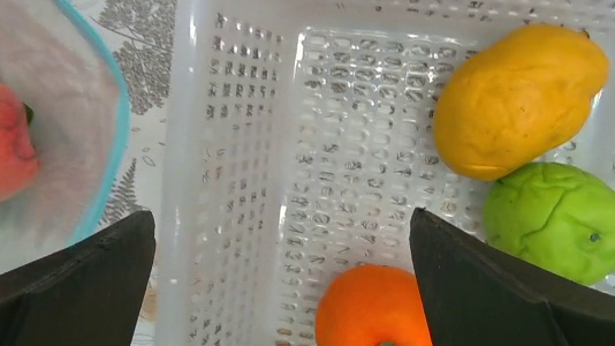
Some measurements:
How far are the gripper fingertips from the yellow mango at (517, 100)?
[a] 29 cm
[b] 14 cm
[b]
Side offset from my fingertips to the green apple at (553, 216)?
[a] left by 13 cm
[b] right by 13 cm
[b]
find the forward offset of the green apple at (553, 216) from the fingertips along the gripper's pointing direction
[a] 4 cm
[b] 8 cm
[c] 15 cm
[d] 28 cm
[a]
